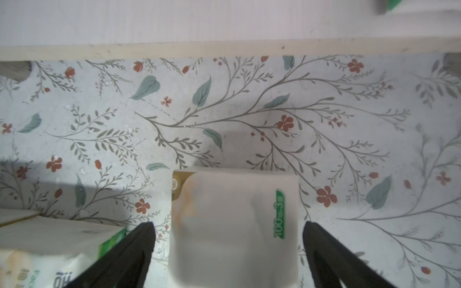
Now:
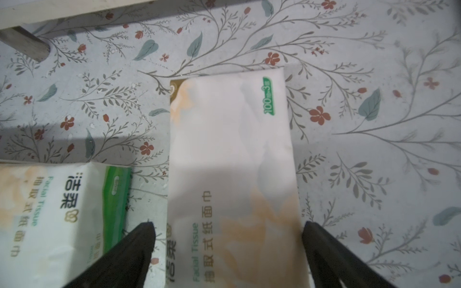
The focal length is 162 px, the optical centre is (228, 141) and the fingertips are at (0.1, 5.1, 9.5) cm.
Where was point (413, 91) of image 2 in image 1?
[424, 184]
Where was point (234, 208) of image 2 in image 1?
out of view
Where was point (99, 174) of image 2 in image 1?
[90, 260]
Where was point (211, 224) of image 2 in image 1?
out of view
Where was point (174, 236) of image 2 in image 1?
out of view
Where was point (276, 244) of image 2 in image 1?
out of view
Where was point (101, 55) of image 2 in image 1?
[93, 85]
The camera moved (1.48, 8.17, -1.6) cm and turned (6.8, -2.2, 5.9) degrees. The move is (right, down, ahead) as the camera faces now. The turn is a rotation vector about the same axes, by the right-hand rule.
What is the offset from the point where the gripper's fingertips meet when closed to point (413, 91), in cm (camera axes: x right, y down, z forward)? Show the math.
In image 1: (424, 184)
Lens distortion: small
Without the rotation = (424, 184) rotated by (-6.8, 2.2, -5.9) degrees = (452, 185)
Parallax in y = 185 - 91 = 94 px
Pixels from centre = 185 - 141 = 44 px
Depth = (focal length × move down - pixels from centre × move ahead) / parallax = (162 × 8.17 - 44 × (-1.6)) / 94 = (1323.54 - (-70.4)) / 94 = 1393.94 / 94 = 14.8 cm
Right of the camera ≈ 17.1 cm
Down from the camera ≈ -4.3 cm
Offset = (right, down, depth) - fingertips = (17.1, -4.3, 14.8) - (0.1, 5.1, 9.5) = (17.0, -9.4, 5.3) cm
Is that point where the fingertips would close? no
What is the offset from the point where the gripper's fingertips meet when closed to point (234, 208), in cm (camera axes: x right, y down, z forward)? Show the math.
In image 1: out of view, so can't triangulate
Depth ≈ 10.1 cm
Right of the camera ≈ 0.4 cm
Down from the camera ≈ 3.9 cm
Offset = (right, down, depth) - fingertips = (0.4, 3.9, 10.1) - (0.1, 5.1, 9.5) = (0.3, -1.2, 0.6) cm
Is that point where the fingertips would close? maybe
